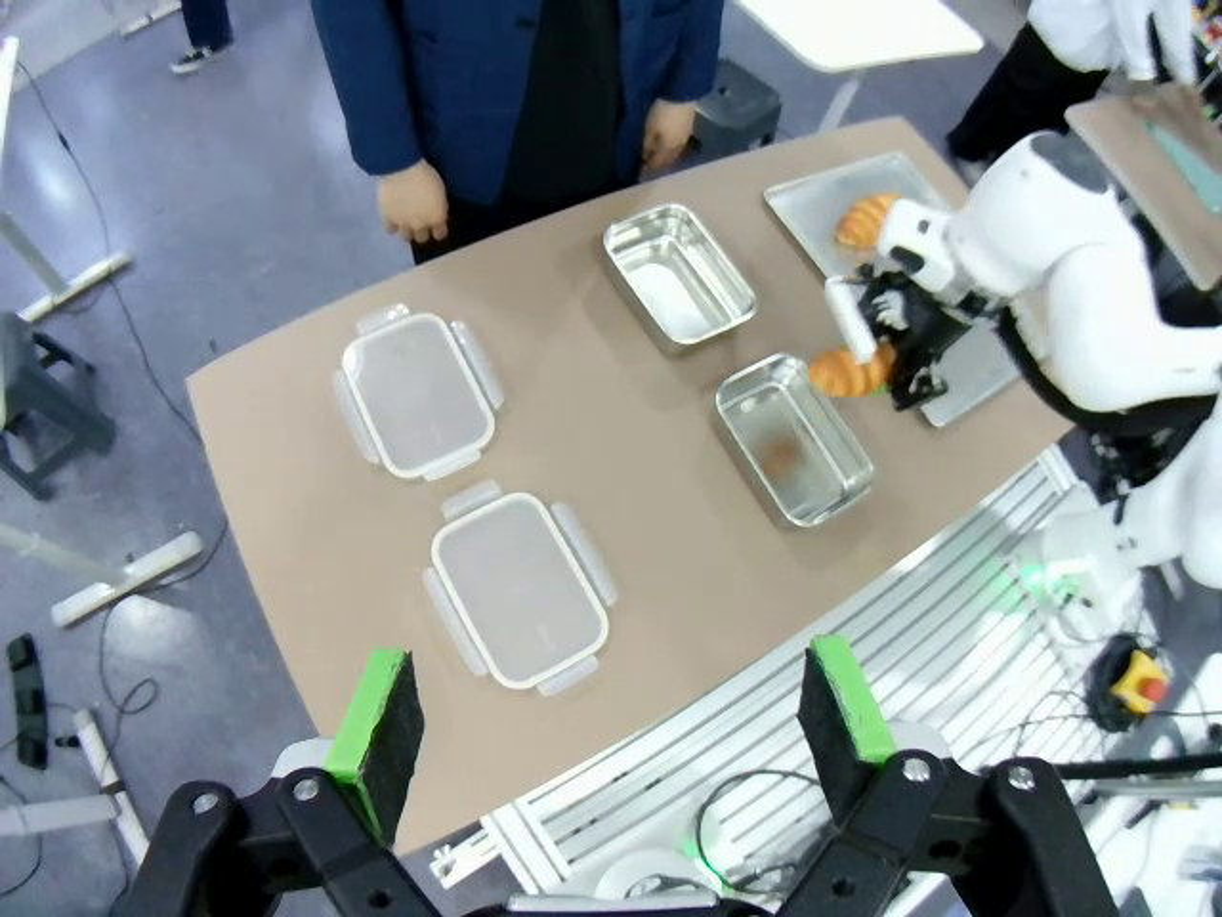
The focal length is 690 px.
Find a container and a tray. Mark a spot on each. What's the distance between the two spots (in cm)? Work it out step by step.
Container: at (684, 287), depth: about 85.2 cm
Tray: at (812, 205), depth: about 93.1 cm
Gap across the image: about 25.3 cm
Depth gap = 93.1 - 85.2 = 7.9 cm
Distance = sqrt(gap across the image^2 + depth gap^2) = sqrt(25.3^2 + 7.9^2) = 26.5 cm
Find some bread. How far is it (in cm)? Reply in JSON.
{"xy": [860, 230], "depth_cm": 88.8}
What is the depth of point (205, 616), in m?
1.468
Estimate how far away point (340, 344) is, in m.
0.765
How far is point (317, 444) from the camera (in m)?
0.722
